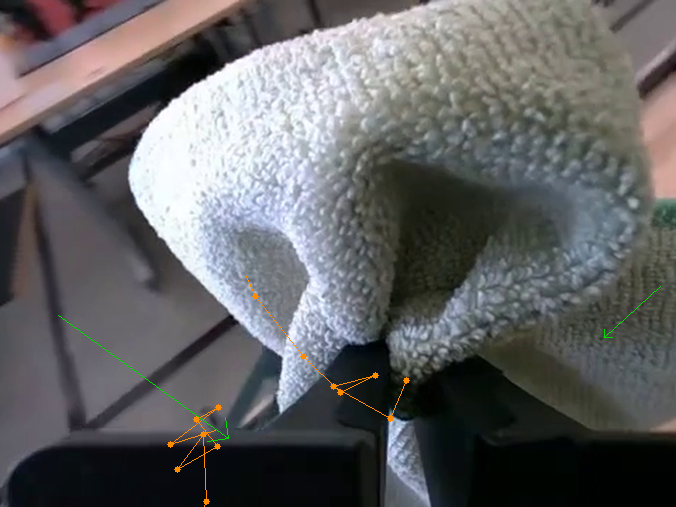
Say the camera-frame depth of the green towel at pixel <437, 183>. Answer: 85 millimeters
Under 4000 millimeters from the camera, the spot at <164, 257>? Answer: yes
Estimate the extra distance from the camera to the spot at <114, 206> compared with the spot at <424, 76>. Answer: 2691 millimeters
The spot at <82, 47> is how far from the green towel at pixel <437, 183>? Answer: 2584 millimeters
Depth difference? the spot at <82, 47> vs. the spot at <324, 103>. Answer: 2080 millimeters
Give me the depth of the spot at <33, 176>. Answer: 3629 millimeters
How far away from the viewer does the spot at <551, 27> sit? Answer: 78 millimeters
